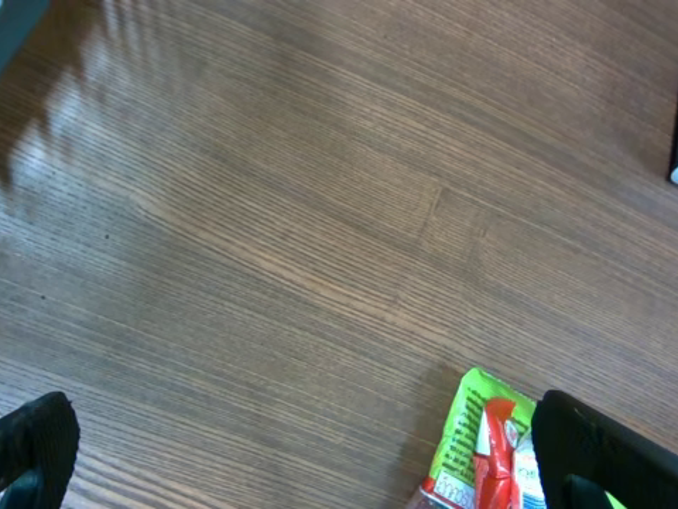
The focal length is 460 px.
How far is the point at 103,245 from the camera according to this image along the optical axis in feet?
0.790

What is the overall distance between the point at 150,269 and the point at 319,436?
0.132 meters

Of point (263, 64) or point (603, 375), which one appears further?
point (603, 375)

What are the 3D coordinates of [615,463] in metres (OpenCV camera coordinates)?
(0.042, 0.032, 0.072)

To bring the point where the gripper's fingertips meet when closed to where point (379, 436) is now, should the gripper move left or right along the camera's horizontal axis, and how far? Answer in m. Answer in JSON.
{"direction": "right", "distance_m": 0.030}

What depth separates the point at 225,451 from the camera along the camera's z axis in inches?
9.58

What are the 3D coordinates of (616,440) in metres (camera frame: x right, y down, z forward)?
(0.042, 0.029, 0.073)

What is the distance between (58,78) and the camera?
0.246 m

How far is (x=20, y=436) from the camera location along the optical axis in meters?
0.075

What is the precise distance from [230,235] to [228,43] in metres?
0.118

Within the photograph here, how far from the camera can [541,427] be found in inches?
3.68

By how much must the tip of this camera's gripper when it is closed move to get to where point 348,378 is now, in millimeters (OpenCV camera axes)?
(12, 37, 170)

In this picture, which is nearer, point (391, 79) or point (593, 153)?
point (391, 79)

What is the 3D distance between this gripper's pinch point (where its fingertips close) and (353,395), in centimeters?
17.7

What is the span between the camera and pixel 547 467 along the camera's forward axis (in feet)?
0.301

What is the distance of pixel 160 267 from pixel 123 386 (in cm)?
6.6

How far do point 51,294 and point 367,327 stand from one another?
174mm

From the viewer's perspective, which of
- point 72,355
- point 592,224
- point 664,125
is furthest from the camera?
point 664,125

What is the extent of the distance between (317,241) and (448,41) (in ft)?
0.538

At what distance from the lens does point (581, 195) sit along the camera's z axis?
0.320m

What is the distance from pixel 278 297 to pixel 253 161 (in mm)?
81

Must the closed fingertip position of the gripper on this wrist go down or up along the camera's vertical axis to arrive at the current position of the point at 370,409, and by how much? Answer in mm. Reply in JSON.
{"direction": "down", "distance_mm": 55}

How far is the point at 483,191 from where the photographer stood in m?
0.302

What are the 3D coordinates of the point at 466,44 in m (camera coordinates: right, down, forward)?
(0.085, -0.141, 0.313)

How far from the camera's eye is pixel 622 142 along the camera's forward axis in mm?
335

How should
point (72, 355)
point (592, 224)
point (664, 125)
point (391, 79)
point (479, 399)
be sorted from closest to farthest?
1. point (72, 355)
2. point (479, 399)
3. point (391, 79)
4. point (592, 224)
5. point (664, 125)

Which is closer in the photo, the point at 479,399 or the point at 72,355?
the point at 72,355
